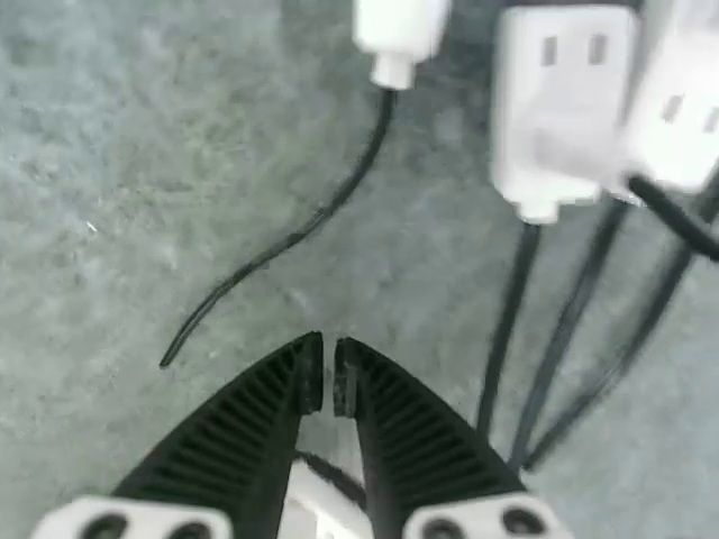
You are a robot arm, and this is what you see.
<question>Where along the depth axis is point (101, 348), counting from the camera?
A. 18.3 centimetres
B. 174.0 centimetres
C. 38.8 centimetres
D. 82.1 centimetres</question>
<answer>A</answer>
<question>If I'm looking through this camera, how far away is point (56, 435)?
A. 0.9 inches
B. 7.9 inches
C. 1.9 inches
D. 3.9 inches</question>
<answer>B</answer>
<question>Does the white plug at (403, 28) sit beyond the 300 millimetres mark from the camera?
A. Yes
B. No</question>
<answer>B</answer>
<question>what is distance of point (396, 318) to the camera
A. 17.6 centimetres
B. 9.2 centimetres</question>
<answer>A</answer>
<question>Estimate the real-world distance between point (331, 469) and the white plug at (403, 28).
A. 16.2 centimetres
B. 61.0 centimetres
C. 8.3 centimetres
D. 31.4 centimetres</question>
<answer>A</answer>
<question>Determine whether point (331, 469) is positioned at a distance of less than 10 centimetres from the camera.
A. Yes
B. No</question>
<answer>B</answer>
